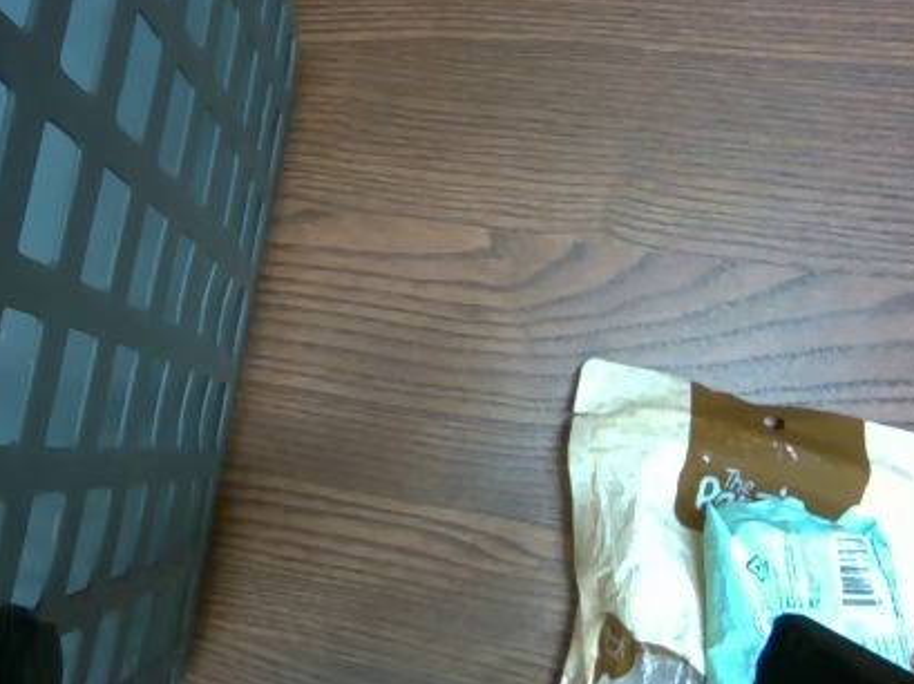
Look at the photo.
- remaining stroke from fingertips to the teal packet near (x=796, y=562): 4.9 inches
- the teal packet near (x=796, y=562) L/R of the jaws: right
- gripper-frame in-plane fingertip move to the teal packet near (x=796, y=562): right: 5.4 inches / down: 3.5 inches
